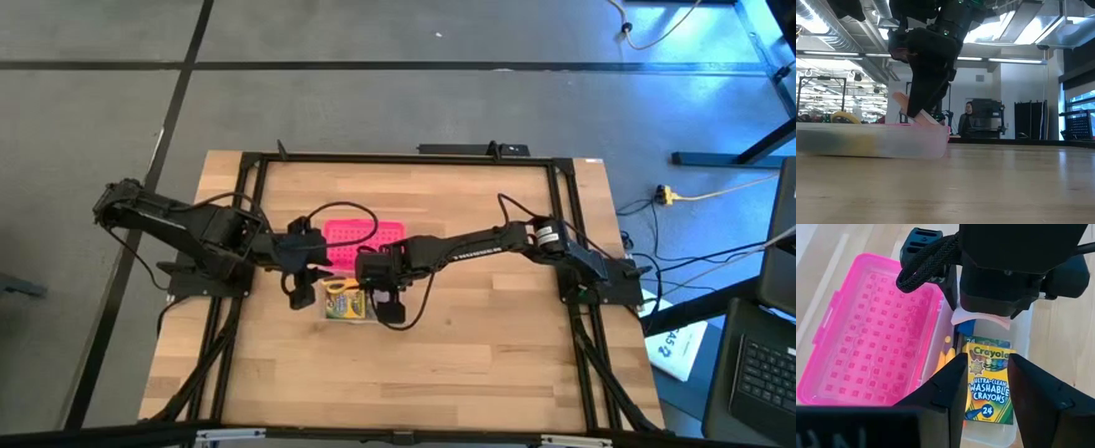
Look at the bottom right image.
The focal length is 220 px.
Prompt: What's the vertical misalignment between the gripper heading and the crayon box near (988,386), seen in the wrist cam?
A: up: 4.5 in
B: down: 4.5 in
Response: B

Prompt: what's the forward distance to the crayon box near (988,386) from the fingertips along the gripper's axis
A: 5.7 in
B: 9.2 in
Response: A

